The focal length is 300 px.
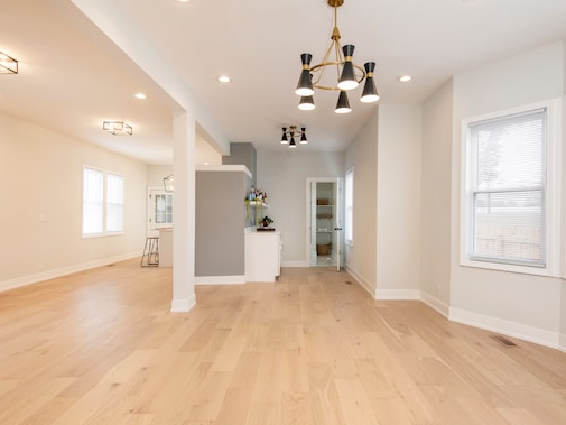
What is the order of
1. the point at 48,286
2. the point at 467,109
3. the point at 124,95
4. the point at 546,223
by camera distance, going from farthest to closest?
the point at 48,286 → the point at 124,95 → the point at 467,109 → the point at 546,223

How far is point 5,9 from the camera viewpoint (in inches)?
102

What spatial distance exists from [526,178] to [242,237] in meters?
4.15

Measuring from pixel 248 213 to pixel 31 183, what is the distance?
399cm

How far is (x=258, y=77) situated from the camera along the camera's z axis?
3.72 metres

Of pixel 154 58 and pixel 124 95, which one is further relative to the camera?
pixel 124 95

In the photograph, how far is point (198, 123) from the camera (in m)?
4.51

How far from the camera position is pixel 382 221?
14.9 ft

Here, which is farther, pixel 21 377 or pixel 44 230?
pixel 44 230

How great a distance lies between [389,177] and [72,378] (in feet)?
14.0

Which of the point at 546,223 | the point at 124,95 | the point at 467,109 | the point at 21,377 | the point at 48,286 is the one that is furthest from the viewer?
the point at 48,286

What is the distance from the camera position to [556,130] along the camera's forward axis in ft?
9.28

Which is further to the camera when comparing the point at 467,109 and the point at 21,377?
the point at 467,109

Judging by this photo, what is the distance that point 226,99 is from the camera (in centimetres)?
440

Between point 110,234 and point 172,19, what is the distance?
6877 millimetres

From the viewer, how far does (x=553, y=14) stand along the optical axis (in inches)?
98.1

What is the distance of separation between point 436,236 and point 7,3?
4.94 meters

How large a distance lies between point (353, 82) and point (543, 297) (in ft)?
9.18

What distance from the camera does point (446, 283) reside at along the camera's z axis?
3.72 m

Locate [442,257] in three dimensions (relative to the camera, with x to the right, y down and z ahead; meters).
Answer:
(2.06, 0.58, 3.84)

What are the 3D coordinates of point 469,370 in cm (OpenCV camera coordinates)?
(149, 127, 237)

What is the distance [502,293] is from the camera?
3.16 m

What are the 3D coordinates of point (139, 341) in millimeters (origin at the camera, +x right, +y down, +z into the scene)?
(-1398, 1261, 2994)
